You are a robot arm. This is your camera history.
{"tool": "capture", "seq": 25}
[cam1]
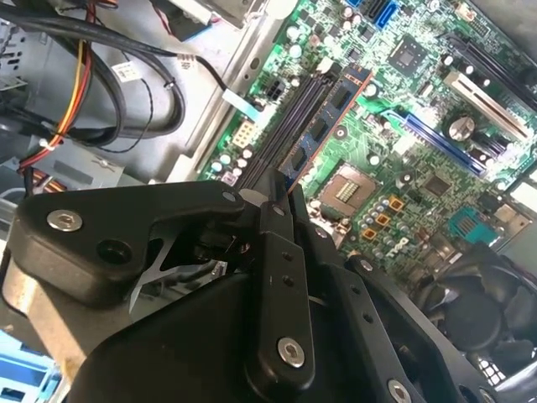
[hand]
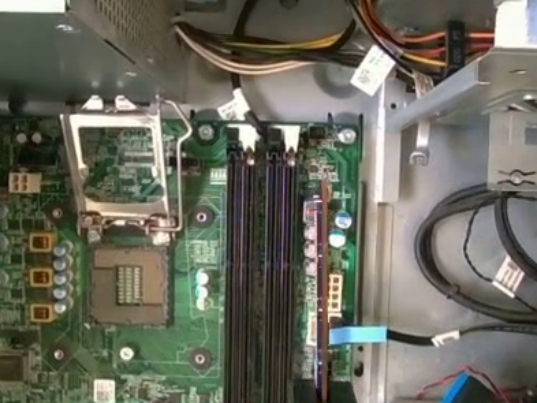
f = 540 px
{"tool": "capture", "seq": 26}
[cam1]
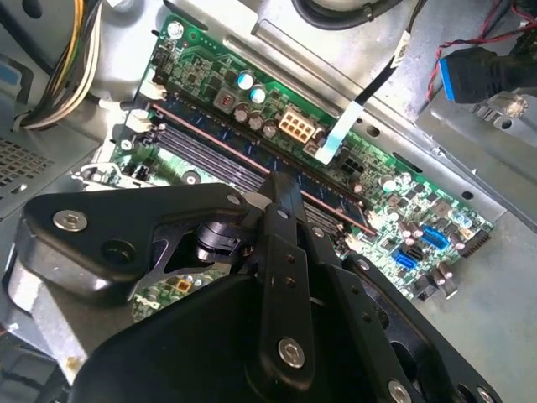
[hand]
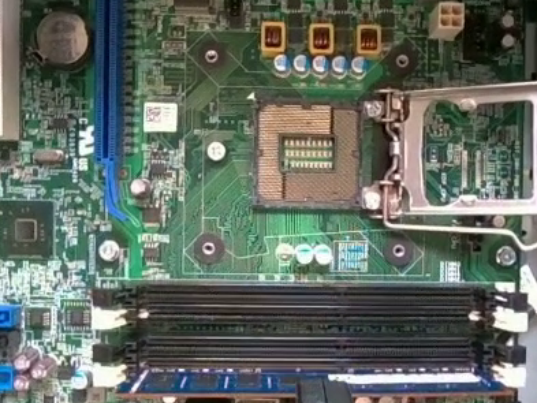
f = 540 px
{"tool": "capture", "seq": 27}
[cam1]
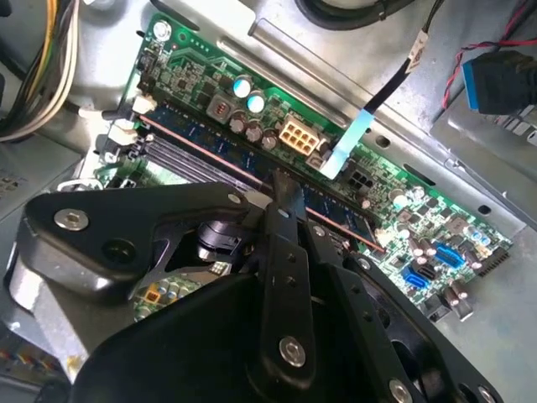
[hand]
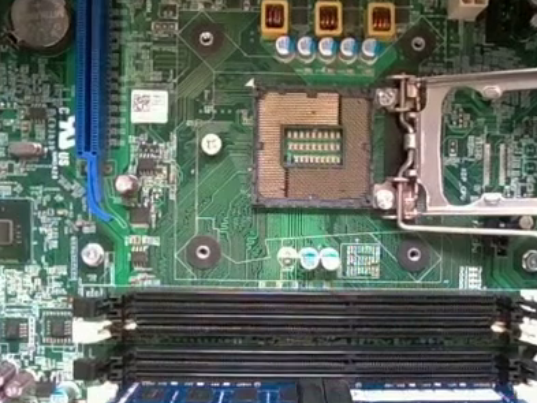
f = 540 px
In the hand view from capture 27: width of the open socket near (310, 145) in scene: 1.6 in
